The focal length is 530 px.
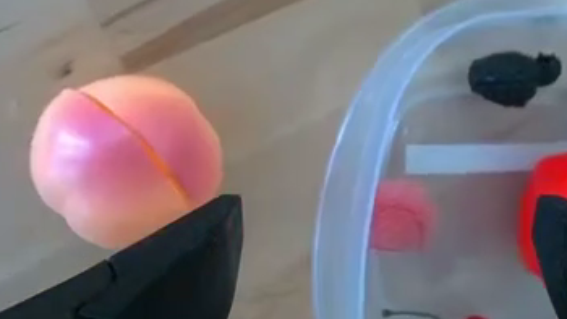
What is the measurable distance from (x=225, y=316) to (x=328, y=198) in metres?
0.111

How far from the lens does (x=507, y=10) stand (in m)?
0.212

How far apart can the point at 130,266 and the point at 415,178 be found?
15.7 centimetres

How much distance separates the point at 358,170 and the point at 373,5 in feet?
0.212

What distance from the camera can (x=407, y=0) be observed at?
201mm

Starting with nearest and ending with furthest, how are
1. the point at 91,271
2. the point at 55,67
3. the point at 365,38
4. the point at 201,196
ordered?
the point at 91,271 → the point at 201,196 → the point at 55,67 → the point at 365,38

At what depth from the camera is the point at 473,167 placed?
0.220 metres

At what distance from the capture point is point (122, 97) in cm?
15.4

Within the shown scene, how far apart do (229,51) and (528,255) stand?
155 mm

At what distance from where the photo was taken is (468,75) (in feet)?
0.670

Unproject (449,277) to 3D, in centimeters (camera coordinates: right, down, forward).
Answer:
(7.4, 5.2, 22.8)

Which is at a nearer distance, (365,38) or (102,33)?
(102,33)

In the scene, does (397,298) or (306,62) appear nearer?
(306,62)

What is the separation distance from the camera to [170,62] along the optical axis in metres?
0.186

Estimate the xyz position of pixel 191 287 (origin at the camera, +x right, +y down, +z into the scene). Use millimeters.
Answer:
(-13, 19, 83)

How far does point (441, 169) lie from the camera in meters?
0.216

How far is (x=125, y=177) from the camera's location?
14.8 cm

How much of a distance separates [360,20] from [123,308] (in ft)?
0.520

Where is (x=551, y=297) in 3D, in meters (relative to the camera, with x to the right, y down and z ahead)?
(0.051, 0.027, 0.096)

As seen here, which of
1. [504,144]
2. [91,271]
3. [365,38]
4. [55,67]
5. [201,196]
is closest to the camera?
[91,271]

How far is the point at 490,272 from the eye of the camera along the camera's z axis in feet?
0.764

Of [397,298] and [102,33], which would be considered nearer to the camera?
[102,33]

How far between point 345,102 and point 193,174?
0.075 metres
